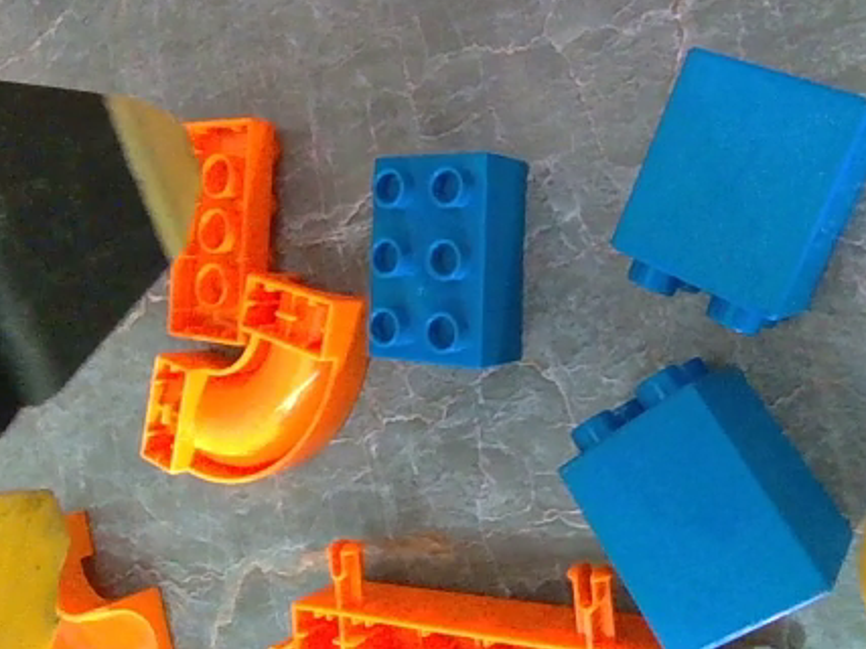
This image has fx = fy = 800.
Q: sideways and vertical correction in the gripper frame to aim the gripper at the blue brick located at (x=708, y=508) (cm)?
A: Right: 4.1cm, then down: 2.8cm.
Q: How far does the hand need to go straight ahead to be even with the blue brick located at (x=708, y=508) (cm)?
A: 3.1cm.
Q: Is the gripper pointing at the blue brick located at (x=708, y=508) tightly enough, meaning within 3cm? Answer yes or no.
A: No.
